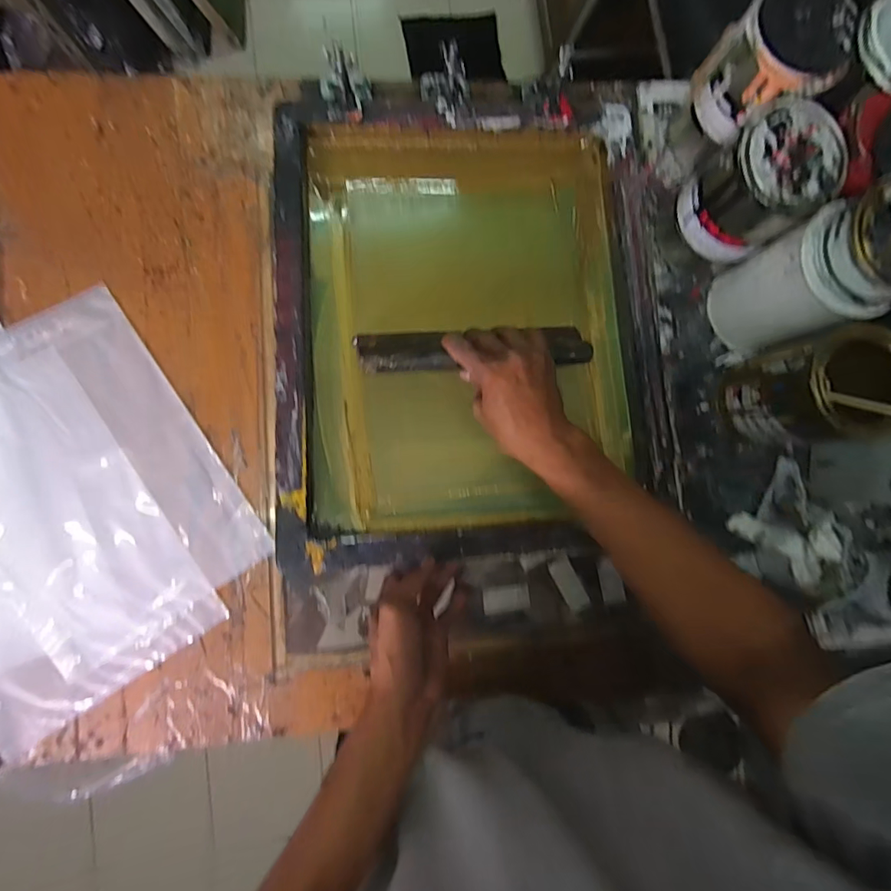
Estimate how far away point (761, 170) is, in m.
0.43
